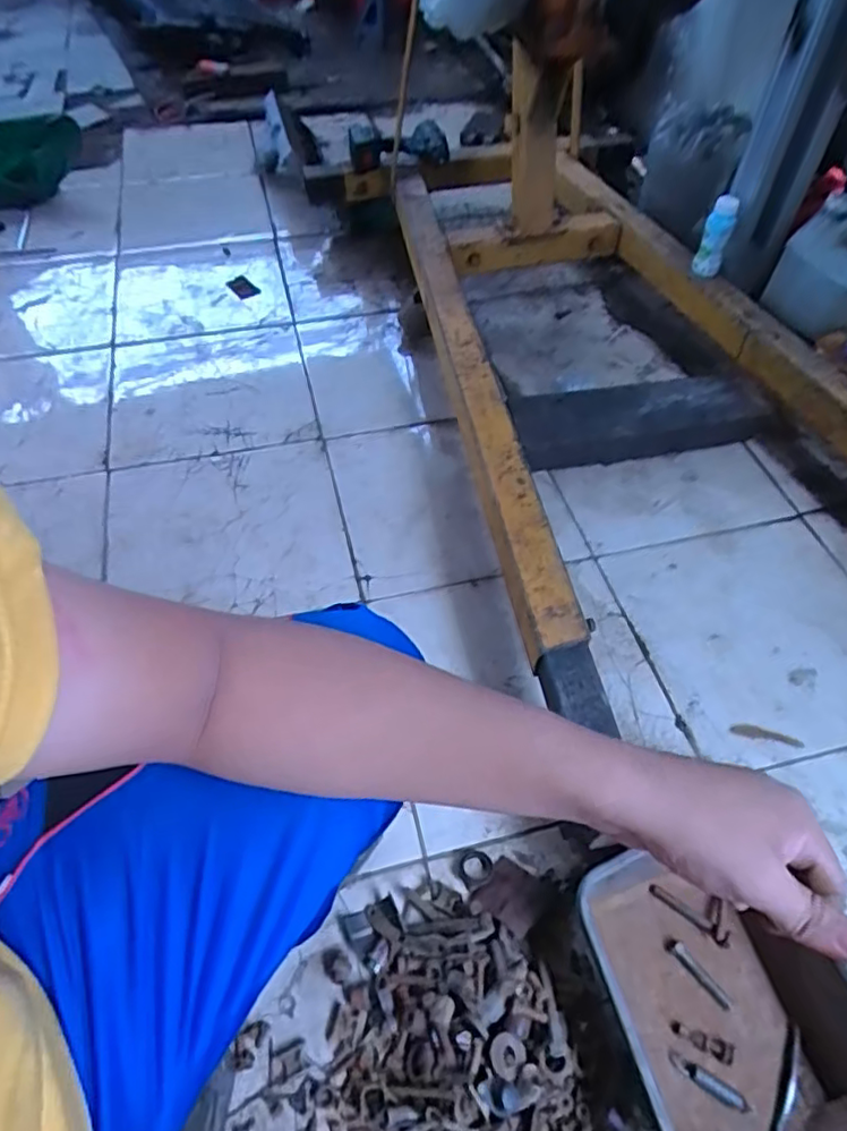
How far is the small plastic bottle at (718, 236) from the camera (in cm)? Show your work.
Endpoints: (730, 195), (701, 277)
Physical size ≈ 17.3 cm
Size in pixels = √((730 - 701)² + (277 - 195)²) = 87 px
Focal length ≈ 660 px
Depth = focal length · physical size / size in pixels = 660 · 17.3 / 87 = 131.2 cm
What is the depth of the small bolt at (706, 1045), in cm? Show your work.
Endpoints: (669, 1024), (734, 1057)
Physical size ≈ 7.9 cm
Size in pixels = √((734 - 669)² + (1057 - 1024)²) = 73 px
Depth = focal length · physical size / size in pixels = 660 · 7.9 / 73 = 71.4 cm
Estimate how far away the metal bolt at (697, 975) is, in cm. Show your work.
Endpoints: (667, 940), (731, 1007)
Physical size ≈ 10.6 cm
Size in pixels = √((731 - 667)² + (1007 - 940)²) = 93 px
Depth = focal length · physical size / size in pixels = 660 · 10.6 / 93 = 75.2 cm
